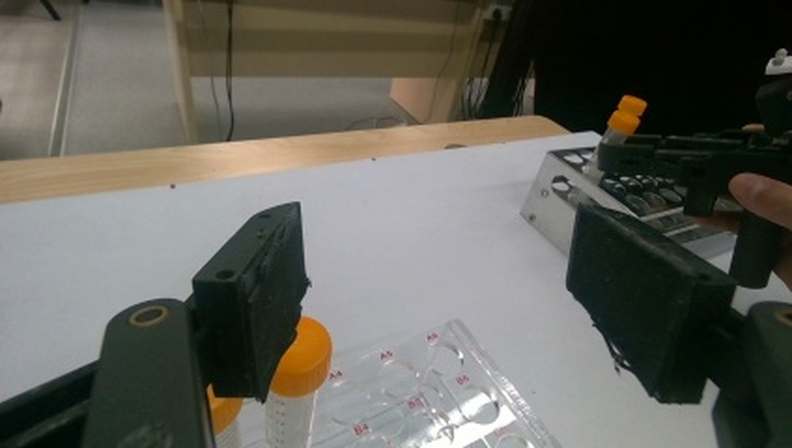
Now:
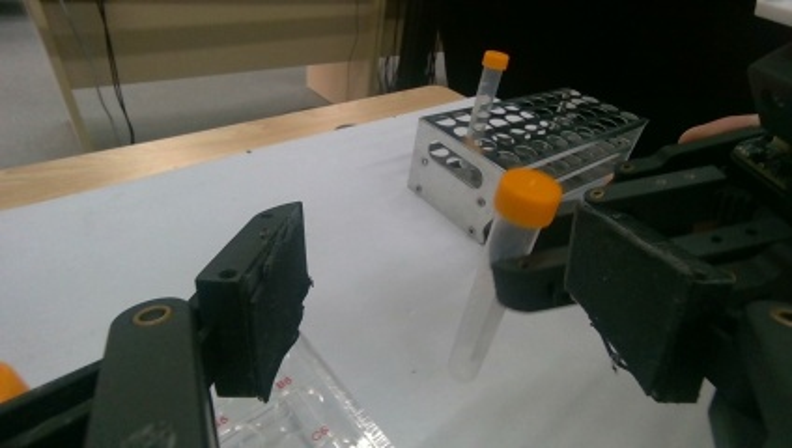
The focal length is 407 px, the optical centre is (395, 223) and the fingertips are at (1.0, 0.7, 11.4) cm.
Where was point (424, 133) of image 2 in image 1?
[550, 166]
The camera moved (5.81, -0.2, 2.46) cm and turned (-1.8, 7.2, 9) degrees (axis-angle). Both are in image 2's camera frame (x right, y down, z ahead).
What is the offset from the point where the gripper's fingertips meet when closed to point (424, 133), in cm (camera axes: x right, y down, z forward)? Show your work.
Match in image 1: (550, 166)
Lens distortion: small
Without the rotation = (550, 166) rotated by (1.8, -7.2, -9) degrees = (483, 136)
Parallax in x = 483 - 424 = 59 px
Pixels from centre = 483 - 395 = 88 px
Depth = (focal length · move right - pixels from centre · move ahead) / parallax = (407 · 5.81 - 88 · 2.46) / 59 = (2364.67 - 216.48) / 59 = 2148.19 / 59 = 36.4 cm
Right of the camera = (x - centre x) · depth / focal length = (424 - 395) · 36.4 / 407 = 2.6 cm
Down from the camera = (y - centre y) · depth / focal length = (133 - 223) · 36.4 / 407 = -8.0 cm
Offset = (right, down, depth) - fingertips = (2.6, -8.0, 36.4) - (1.0, 0.7, 11.4) = (1.6, -8.7, 25.0) cm
Would the fingertips close on that exact spot? no
